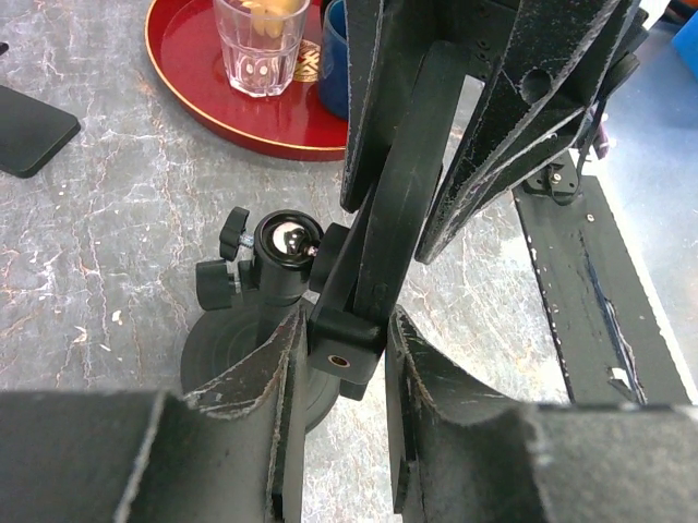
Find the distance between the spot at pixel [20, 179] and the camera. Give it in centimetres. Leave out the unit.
33
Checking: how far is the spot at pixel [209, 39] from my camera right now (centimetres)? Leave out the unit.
45
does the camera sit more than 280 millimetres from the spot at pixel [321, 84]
Yes
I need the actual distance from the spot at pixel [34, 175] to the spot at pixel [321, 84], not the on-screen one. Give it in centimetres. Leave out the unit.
26
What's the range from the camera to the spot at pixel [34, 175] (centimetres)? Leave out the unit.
34
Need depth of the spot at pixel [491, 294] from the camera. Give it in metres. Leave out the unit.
0.38
